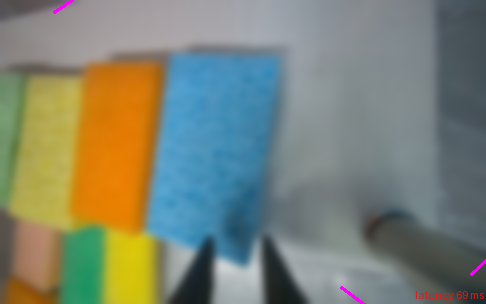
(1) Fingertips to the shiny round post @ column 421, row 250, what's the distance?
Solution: 8.2 centimeters
